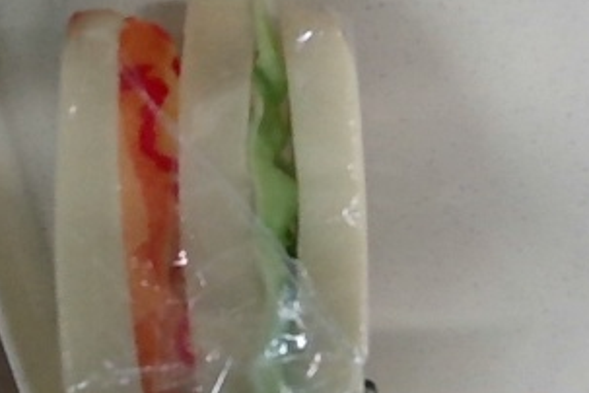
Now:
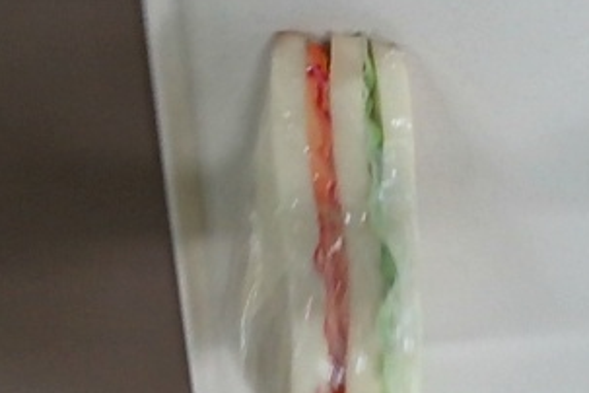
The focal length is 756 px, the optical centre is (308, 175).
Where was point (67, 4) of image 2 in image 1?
out of view
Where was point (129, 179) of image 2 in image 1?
out of view
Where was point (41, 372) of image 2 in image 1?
out of view
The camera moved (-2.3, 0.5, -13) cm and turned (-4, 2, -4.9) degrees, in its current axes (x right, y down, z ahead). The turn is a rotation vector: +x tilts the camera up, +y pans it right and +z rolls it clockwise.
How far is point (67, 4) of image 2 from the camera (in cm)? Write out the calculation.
In image 1: out of view, so can't triangulate
Estimated depth ≈ 27.7 cm
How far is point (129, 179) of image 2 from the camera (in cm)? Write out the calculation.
In image 1: out of view, so can't triangulate
Estimated depth ≈ 31.0 cm
